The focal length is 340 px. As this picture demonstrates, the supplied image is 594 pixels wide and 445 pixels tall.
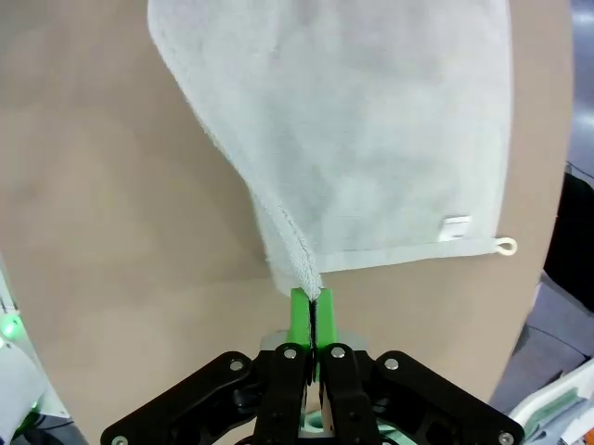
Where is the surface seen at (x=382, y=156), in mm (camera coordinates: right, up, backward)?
(67, 58, -259)

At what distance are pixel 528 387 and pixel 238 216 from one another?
2987mm

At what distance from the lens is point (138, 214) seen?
24.1cm

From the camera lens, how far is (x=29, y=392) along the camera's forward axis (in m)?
0.372

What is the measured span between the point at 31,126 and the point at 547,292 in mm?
2376

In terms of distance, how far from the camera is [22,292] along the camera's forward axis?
0.241 meters

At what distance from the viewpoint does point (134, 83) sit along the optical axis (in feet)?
0.682

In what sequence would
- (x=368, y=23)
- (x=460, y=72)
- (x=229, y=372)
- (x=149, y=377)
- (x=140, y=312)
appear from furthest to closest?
(x=149, y=377), (x=140, y=312), (x=460, y=72), (x=368, y=23), (x=229, y=372)

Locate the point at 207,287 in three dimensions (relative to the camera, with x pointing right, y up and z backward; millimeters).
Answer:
(-76, -49, -273)

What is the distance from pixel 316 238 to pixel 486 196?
17.3cm

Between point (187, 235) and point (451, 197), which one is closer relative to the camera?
point (187, 235)

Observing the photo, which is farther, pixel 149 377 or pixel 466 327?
pixel 466 327

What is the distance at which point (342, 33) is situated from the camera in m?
0.221

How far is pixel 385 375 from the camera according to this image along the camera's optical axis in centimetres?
9.4

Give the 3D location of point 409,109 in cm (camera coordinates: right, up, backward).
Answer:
(8.9, 9.6, -24.9)

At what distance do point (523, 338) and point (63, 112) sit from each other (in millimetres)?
1562

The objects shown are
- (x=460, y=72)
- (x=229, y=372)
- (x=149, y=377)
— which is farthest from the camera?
(x=149, y=377)

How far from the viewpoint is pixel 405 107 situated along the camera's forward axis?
0.248 m

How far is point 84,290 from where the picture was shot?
253mm

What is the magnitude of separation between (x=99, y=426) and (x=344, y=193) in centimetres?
39.5

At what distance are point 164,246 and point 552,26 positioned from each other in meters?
0.451

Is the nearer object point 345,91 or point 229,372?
point 229,372

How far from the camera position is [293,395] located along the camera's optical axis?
0.087 metres
